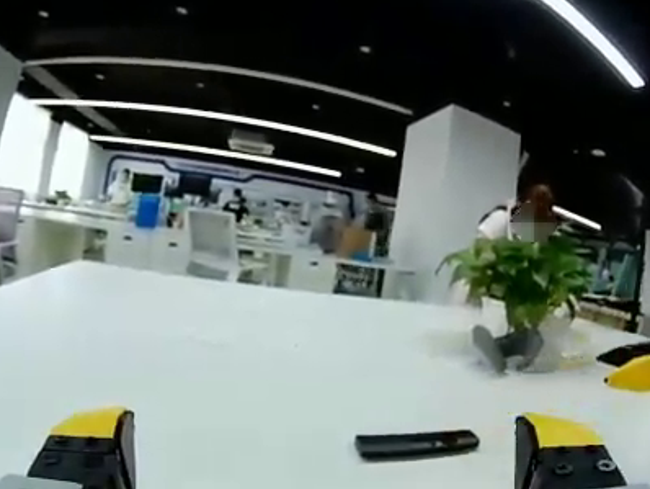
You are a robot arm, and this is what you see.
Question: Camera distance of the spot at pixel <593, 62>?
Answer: Around 1.76 metres

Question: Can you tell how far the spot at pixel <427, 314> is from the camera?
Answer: Around 1.10 metres

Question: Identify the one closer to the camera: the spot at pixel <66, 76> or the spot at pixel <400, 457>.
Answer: The spot at pixel <400, 457>

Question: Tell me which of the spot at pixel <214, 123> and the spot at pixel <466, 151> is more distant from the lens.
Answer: The spot at pixel <214, 123>

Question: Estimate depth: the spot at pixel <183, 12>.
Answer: Around 2.21 metres

